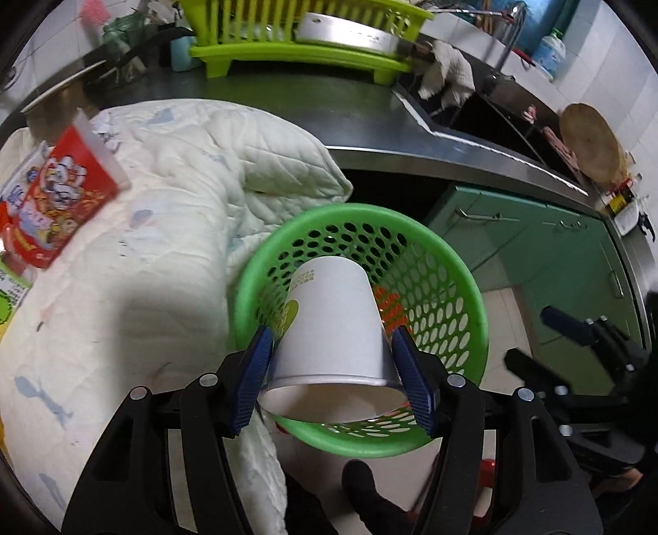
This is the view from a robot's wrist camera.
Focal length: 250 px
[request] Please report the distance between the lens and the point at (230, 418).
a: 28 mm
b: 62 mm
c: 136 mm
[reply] b
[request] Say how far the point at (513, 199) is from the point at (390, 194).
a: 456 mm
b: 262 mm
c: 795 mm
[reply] b
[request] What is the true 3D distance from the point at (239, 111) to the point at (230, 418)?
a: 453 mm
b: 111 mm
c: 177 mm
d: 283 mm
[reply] d
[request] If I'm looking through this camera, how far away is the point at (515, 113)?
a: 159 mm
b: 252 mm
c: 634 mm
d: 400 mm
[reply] c
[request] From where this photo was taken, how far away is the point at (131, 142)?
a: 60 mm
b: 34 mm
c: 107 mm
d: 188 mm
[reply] d
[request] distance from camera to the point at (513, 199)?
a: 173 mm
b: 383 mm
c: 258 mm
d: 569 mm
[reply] b
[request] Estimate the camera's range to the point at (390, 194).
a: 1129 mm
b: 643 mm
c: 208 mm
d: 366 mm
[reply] d
